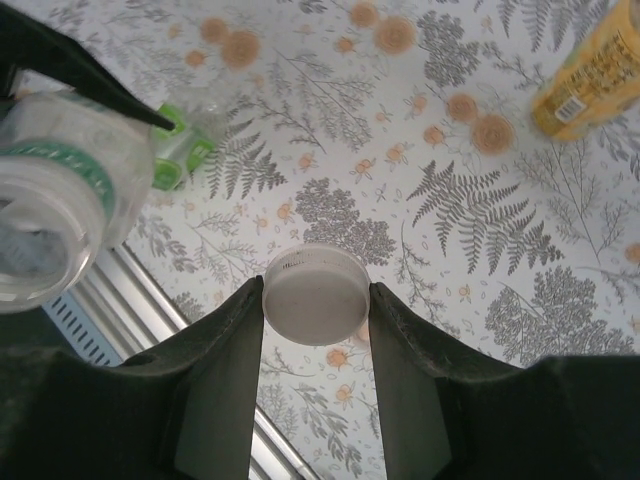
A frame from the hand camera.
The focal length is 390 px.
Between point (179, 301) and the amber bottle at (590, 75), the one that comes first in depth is the amber bottle at (590, 75).
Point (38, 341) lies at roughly 48 centimeters from the camera.
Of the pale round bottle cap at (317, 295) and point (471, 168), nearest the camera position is the pale round bottle cap at (317, 295).
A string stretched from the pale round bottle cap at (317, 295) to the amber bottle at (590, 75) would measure 27 centimeters.
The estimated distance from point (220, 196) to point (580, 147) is 37 centimeters.
